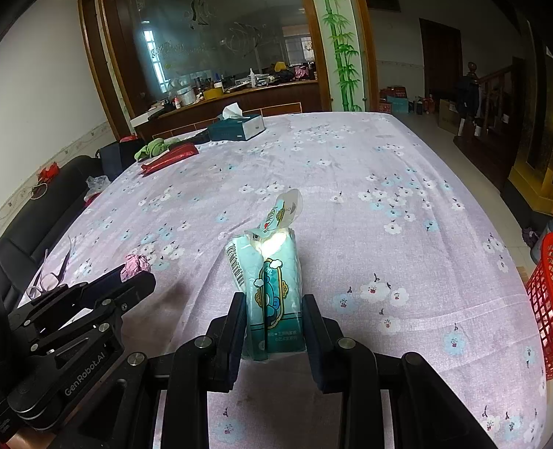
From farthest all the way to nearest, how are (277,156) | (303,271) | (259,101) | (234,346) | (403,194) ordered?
(259,101)
(277,156)
(403,194)
(303,271)
(234,346)

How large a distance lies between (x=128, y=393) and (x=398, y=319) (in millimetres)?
184

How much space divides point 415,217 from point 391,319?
14.4 cm

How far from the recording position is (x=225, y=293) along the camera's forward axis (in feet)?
0.679

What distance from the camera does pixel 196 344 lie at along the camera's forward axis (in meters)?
0.075

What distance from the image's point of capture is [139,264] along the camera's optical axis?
0.153 m

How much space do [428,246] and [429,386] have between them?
0.642 feet

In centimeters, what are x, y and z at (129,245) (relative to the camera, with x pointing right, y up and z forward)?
(-23.4, -3.0, 30.3)

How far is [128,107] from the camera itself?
3.787 feet

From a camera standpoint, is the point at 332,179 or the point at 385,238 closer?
the point at 385,238

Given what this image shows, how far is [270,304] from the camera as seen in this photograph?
0.364 ft

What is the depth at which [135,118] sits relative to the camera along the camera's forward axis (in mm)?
1143

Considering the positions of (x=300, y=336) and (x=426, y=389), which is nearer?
(x=426, y=389)

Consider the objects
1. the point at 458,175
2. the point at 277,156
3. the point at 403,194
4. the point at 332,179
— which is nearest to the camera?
the point at 403,194

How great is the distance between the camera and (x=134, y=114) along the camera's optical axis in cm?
119.0

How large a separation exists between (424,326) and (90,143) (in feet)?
6.768

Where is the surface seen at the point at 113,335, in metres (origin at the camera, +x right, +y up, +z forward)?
(-0.084, -0.055, 0.082)

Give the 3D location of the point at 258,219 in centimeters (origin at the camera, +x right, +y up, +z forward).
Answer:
(-2.3, 0.7, 28.9)

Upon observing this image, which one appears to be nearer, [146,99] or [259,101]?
[259,101]

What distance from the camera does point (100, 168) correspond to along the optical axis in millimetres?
1125

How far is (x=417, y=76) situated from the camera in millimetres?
3022

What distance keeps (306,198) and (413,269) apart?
17.2cm

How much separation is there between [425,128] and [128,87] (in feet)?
11.788
